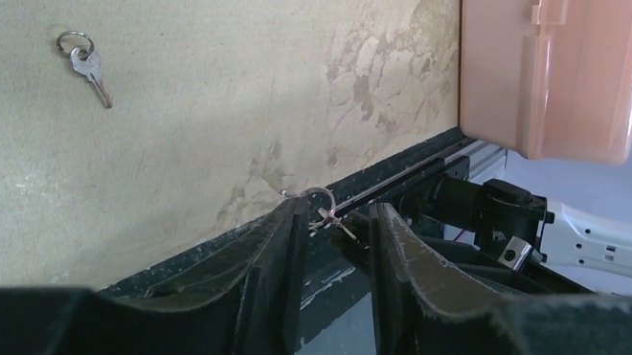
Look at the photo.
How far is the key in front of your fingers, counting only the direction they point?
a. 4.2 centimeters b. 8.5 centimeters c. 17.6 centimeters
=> b
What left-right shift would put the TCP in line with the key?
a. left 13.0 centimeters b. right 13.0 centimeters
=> a
